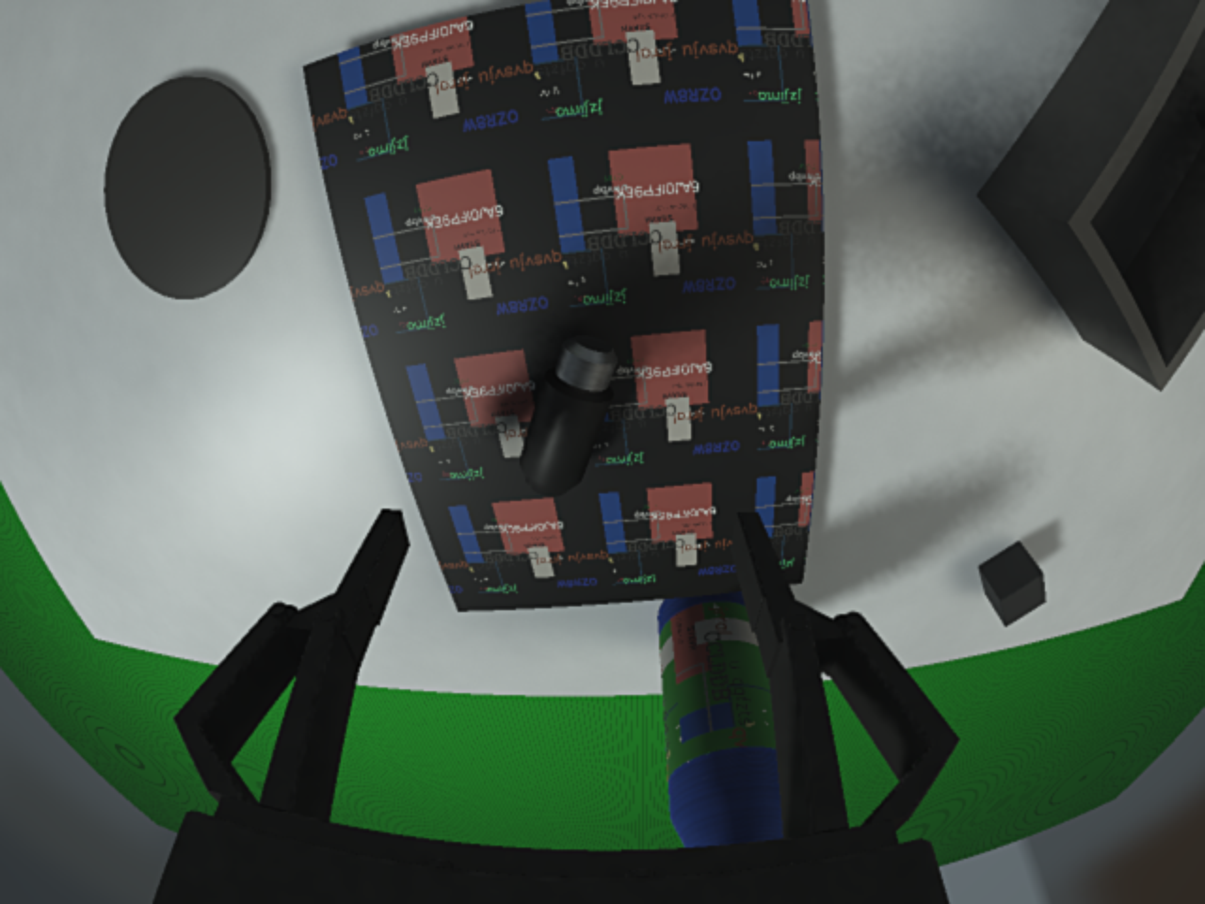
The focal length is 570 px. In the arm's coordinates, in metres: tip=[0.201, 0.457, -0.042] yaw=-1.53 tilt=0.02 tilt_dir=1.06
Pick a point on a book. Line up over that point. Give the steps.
Book: pixel (605, 234)
Going straight down, the gripper lands at: (572, 487)
Gap right in the picture ~ 0.010 m
Gap up in the picture ~ 0.082 m
Picture right, in the arm's axes = (cos(yaw), sin(yaw)) = (cos(-1.53), sin(-1.53)) = (0.041, -0.999)
Picture up, in the arm's axes = (-sin(yaw), cos(yaw)) = (0.999, 0.041)
Move = gap right * picture right + gap up * picture up = 0.010 * (0.041, -0.999) + 0.082 * (0.999, 0.041) = (0.082, -0.007) m
New position = tip + move = (0.201, 0.457) + (0.082, -0.007) = (0.283, 0.450) m
Distance to move = sqrt(0.082**2 + (-0.007)**2) = 0.082 m
Lined up before moving (within 0.02 m)? 0.082 >= 0.02, so no
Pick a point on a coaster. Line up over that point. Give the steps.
Coaster: pixel (187, 187)
Going straight down, the gripper lands at: (572, 487)
Gap right in the picture ~ -0.145 m
Gap up in the picture ~ 0.112 m
Picture right, in the arm's axes = (cos(yaw), sin(yaw)) = (cos(-1.53), sin(-1.53)) = (0.041, -0.999)
Picture up, in the arm's axes = (-sin(yaw), cos(yaw)) = (0.999, 0.041)
Move = gap right * picture right + gap up * picture up = -0.145 * (0.041, -0.999) + 0.112 * (0.999, 0.041) = (0.106, 0.149) m
New position = tip + move = (0.201, 0.457) + (0.106, 0.149) = (0.307, 0.606) m
Distance to move = sqrt(0.106**2 + 0.149**2) = 0.183 m
Lined up before moving (within 0.02 m)? 0.183 >= 0.02, so no
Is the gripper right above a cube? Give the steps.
Cube: pixel (1013, 582)
Going straight down, the gripper lands at: (572, 487)
Gap right in the picture ~ 0.214 m
Gap up in the picture ~ -0.061 m
Picture right, in the arm's axes = (cos(yaw), sin(yaw)) = (cos(-1.53), sin(-1.53)) = (0.041, -0.999)
Picture up, in the arm's axes = (-sin(yaw), cos(yaw)) = (0.999, 0.041)
Move = gap right * picture right + gap up * picture up = 0.214 * (0.041, -0.999) + (-0.061) * (0.999, 0.041) = (-0.052, -0.216) m
New position = tip + move = (0.201, 0.457) + (-0.052, -0.216) = (0.149, 0.241) m
Distance to move = sqrt((-0.052)**2 + (-0.216)**2) = 0.222 m
Lined up (within 0.02 m)? 0.222 >= 0.02, so no
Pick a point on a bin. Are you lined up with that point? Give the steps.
Bin: pixel (1143, 204)
Going straight down, the gripper lands at: (572, 487)
Gap right in the picture ~ 0.237 m
Gap up in the picture ~ 0.125 m
Picture right, in the arm's axes = (cos(yaw), sin(yaw)) = (cos(-1.53), sin(-1.53)) = (0.041, -0.999)
Picture up, in the arm's axes = (-sin(yaw), cos(yaw)) = (0.999, 0.041)
Move = gap right * picture right + gap up * picture up = 0.237 * (0.041, -0.999) + 0.125 * (0.999, 0.041) = (0.135, -0.232) m
New position = tip + move = (0.201, 0.457) + (0.135, -0.232) = (0.336, 0.225) m
Distance to move = sqrt(0.135**2 + (-0.232)**2) = 0.268 m
Lined up (within 0.02 m)? 0.268 >= 0.02, so no
